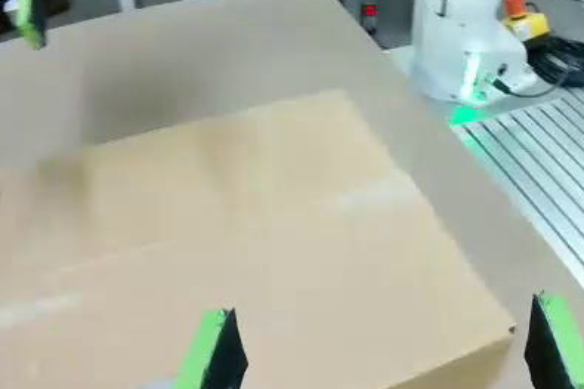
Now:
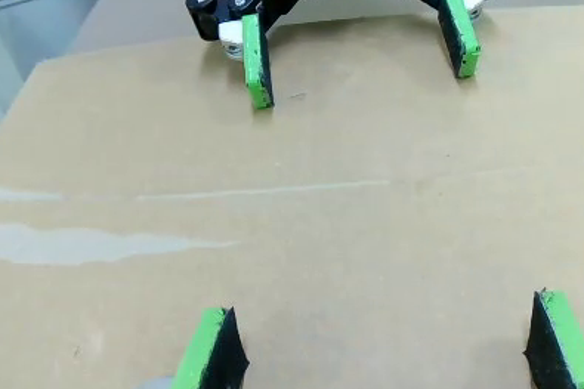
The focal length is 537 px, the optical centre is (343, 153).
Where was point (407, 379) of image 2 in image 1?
hidden
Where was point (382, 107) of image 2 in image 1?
[181, 195]
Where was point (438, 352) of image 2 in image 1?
hidden
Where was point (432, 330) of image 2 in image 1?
hidden
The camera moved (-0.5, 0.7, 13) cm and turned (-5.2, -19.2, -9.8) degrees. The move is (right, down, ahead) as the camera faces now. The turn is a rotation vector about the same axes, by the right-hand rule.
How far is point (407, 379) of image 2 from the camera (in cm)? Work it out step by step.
Match in image 1: hidden, so can't triangulate
Depth by eye ≈ 13.0 cm
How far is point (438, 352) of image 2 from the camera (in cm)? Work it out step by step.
Match in image 1: hidden, so can't triangulate
Depth by eye ≈ 13.5 cm
